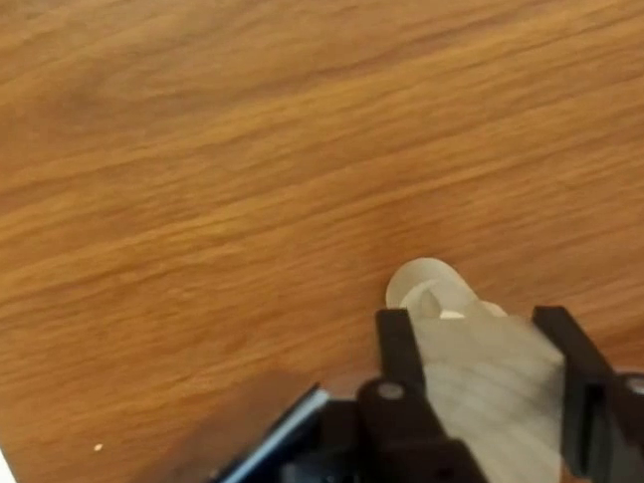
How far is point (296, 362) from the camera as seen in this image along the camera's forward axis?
0.264m

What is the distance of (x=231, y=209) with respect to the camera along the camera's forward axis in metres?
0.252

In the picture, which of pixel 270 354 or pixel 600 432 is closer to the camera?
pixel 600 432

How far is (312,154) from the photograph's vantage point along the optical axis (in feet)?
0.817

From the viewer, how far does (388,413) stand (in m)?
0.118

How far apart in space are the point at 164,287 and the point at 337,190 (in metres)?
0.069

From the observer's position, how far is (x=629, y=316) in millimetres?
263

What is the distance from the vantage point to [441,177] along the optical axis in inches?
9.90

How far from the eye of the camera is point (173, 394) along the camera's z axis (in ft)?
0.874

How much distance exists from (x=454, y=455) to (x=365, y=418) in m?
0.022

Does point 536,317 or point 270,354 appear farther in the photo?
point 270,354

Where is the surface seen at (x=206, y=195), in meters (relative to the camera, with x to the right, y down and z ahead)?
(-0.039, -0.015, 0.251)

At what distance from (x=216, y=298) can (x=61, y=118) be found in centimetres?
7.8

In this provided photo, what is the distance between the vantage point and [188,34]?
24.1 centimetres

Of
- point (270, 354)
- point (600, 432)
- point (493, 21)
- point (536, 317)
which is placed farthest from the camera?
point (270, 354)

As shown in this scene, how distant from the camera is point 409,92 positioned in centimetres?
24.6

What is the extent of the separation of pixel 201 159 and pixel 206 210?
0.017 meters

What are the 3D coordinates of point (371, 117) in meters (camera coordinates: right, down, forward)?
(0.017, -0.042, 0.247)

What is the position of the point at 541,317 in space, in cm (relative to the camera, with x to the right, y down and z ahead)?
(5.0, 1.7, 16.2)

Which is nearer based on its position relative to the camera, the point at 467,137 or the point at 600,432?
the point at 600,432

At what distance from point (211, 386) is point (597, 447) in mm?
164

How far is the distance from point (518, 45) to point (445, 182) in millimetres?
51

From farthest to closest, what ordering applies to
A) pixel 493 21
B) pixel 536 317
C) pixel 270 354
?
1. pixel 270 354
2. pixel 493 21
3. pixel 536 317
